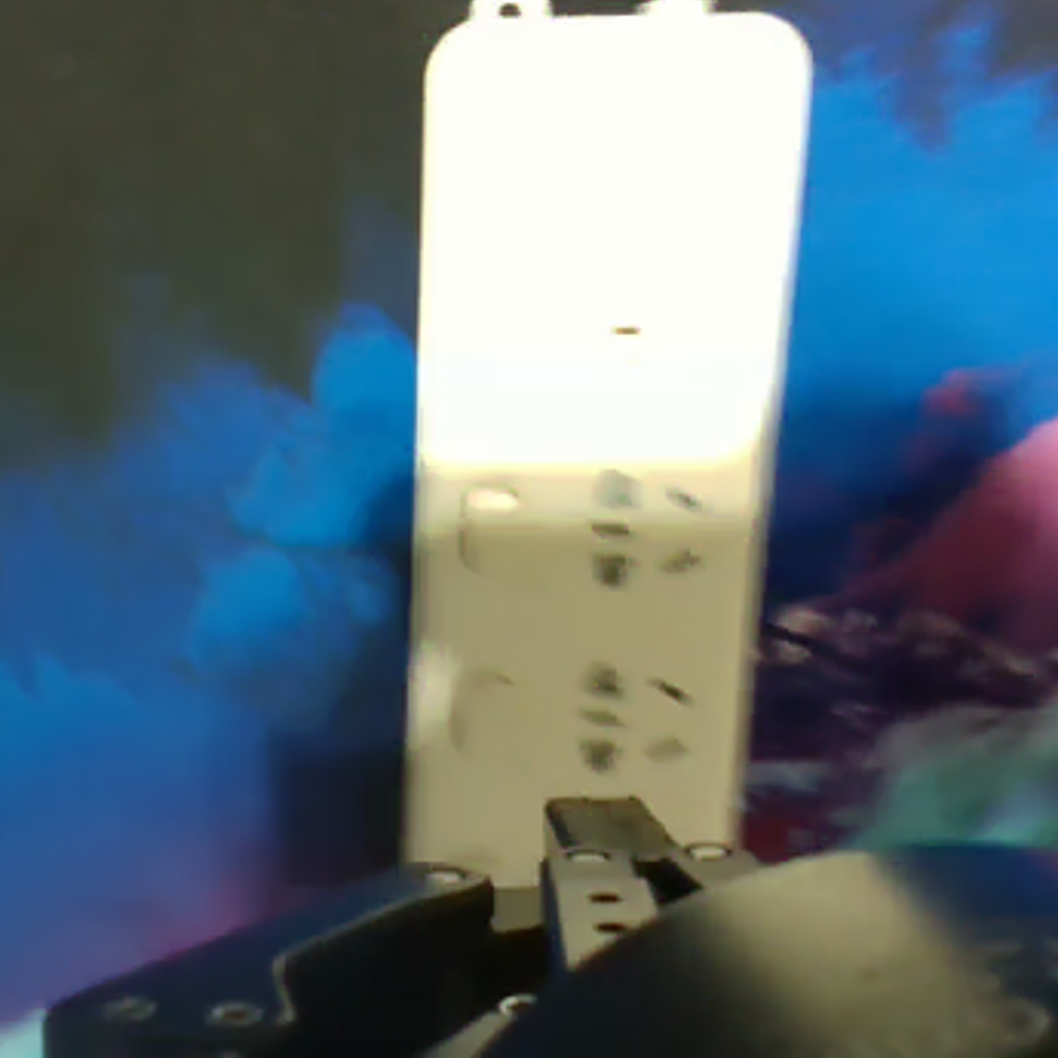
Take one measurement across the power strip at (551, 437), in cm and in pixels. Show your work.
Actual size ≈ 7.3 cm
Edges: (419, 432), (772, 447)
Apparent size = √((772 - 419)² + (447 - 432)²) = 353 px
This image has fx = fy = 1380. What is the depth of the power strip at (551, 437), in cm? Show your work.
Distance from the camera = focal length · actual size / apparent size = 1380 · 7.3 / 353 = 28.5 cm
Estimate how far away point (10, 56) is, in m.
0.30
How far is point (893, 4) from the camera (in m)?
0.29
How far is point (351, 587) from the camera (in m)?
0.33
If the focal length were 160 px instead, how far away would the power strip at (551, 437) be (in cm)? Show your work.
Distance from the camera = focal length · actual size / apparent size = 160 · 7.3 / 353 = 3.3 cm
